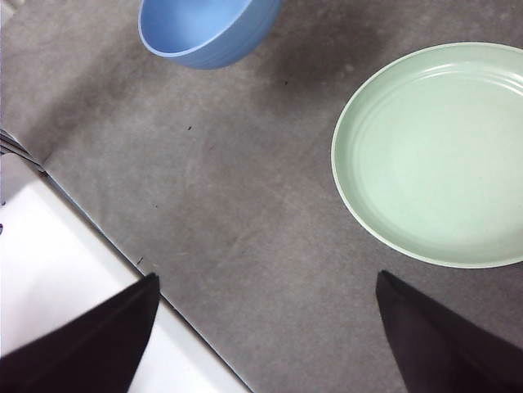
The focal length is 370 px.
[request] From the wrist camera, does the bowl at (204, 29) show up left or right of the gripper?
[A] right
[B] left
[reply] B
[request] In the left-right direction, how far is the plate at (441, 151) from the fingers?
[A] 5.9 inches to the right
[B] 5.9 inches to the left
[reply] A
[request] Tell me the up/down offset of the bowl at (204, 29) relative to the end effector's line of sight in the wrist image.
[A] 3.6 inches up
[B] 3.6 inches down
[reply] A
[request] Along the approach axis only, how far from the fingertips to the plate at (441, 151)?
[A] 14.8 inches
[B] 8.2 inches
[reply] B
